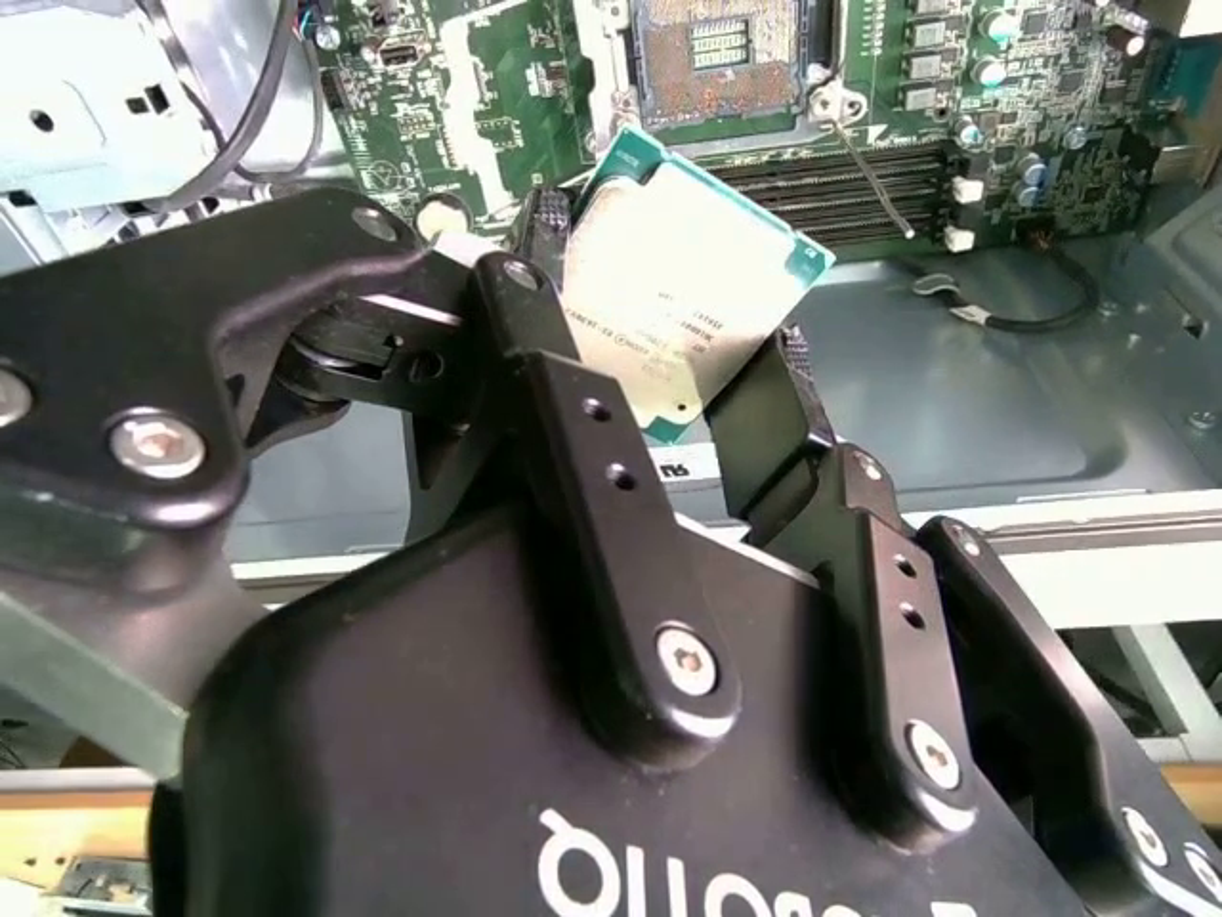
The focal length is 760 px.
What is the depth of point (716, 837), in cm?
6.4
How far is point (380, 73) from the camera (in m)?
0.269
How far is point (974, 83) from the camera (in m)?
0.265
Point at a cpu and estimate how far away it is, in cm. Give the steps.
Location: (688, 266)
Edge pixels: (578, 200), (751, 356)
Size in pixels = √((751 − 578)² + (356 − 200)²) = 233 px
True size ≈ 4.6 cm
Distance from the camera = focal length × true size / size in pixels = 760 × 4.6 / 233 = 15.0 cm
